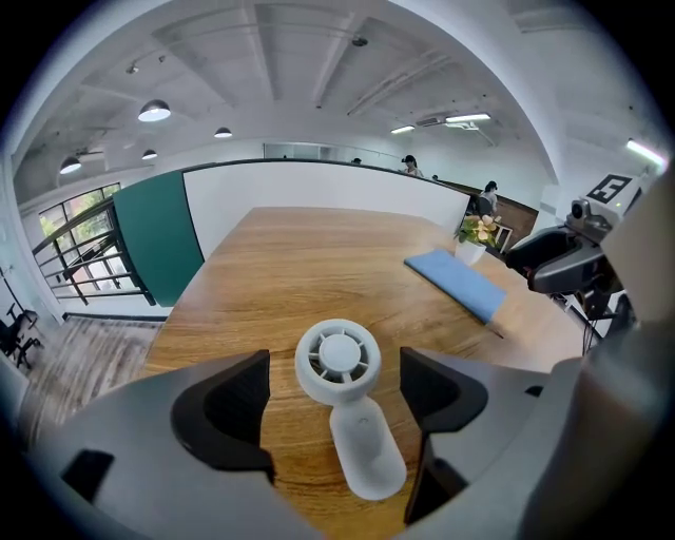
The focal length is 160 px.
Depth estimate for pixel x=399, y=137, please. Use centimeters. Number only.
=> 490.3
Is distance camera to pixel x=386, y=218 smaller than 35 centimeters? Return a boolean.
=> False
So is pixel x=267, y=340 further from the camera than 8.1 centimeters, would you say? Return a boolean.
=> True
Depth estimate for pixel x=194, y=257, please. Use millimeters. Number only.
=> 747
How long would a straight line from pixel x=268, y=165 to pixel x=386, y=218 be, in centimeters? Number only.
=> 61.0
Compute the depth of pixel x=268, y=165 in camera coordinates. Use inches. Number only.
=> 24.1
